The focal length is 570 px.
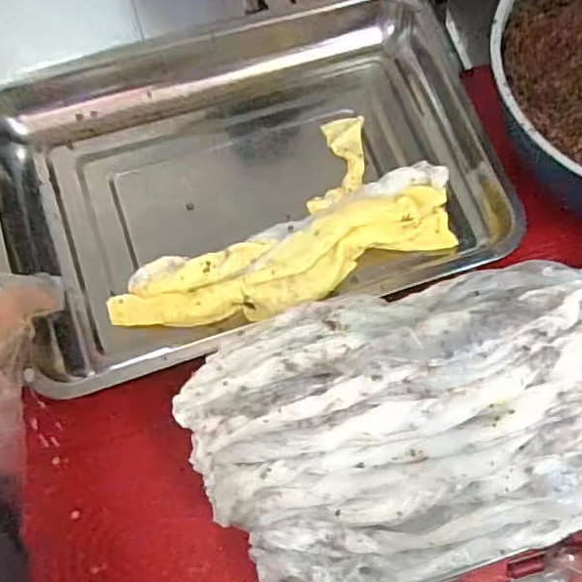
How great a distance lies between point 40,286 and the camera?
473 millimetres

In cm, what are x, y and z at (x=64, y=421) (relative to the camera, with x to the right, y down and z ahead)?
(-16.6, 10.6, 47.6)

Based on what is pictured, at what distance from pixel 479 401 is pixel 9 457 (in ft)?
0.958

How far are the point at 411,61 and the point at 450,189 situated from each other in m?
0.131

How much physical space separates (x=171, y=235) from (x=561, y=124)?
33.0 cm

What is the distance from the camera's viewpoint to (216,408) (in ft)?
1.097

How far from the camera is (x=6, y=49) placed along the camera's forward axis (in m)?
1.424

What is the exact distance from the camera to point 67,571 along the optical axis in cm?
41.1

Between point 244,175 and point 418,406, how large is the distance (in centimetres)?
31.3

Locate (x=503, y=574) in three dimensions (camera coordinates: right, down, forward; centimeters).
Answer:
(14.4, 19.4, 34.3)

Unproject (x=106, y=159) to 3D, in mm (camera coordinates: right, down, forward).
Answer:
(-141, -97, 564)

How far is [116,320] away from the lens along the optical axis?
1.586 ft

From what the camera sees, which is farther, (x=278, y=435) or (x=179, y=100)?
(x=179, y=100)

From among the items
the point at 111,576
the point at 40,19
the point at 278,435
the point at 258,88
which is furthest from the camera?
the point at 40,19

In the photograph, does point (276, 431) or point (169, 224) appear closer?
point (276, 431)

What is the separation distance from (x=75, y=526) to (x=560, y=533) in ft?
1.114

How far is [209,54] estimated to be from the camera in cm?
69.5

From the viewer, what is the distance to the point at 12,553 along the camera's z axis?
0.361 meters

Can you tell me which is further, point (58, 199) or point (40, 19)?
point (40, 19)

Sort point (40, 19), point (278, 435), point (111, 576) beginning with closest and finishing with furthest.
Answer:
1. point (278, 435)
2. point (111, 576)
3. point (40, 19)

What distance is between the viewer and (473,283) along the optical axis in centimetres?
37.3

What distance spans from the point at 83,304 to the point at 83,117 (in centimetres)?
17.0

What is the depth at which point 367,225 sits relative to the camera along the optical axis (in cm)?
48.3
